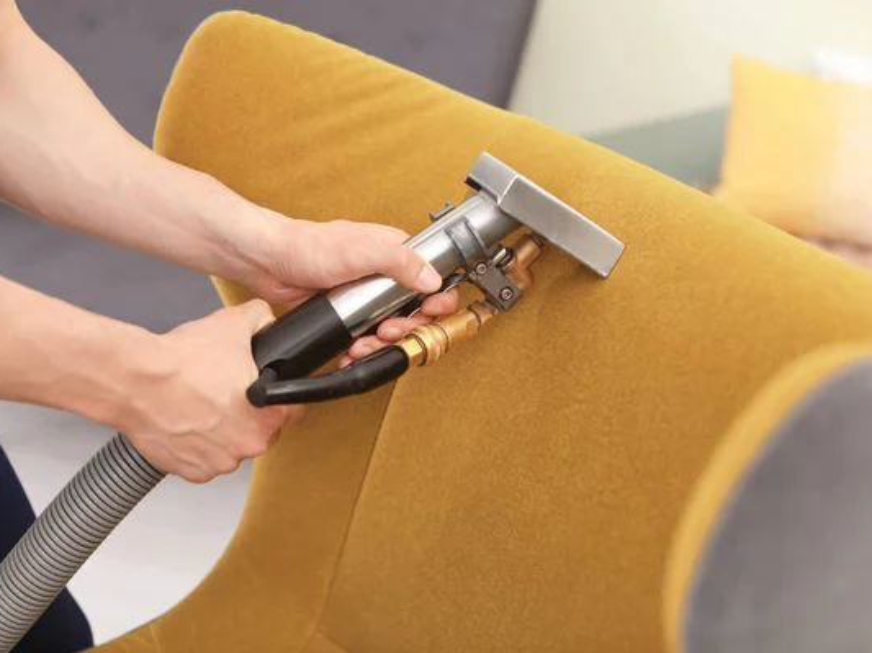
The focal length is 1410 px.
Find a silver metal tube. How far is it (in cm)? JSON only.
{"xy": [434, 251], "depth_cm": 95.0}
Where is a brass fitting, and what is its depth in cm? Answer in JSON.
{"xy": [444, 334], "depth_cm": 93.4}
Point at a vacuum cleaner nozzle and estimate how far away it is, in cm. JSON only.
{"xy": [455, 261], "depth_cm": 95.2}
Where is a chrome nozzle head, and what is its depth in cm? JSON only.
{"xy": [545, 215], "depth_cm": 92.0}
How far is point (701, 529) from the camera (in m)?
0.58
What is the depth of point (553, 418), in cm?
95.1
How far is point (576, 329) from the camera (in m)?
0.94
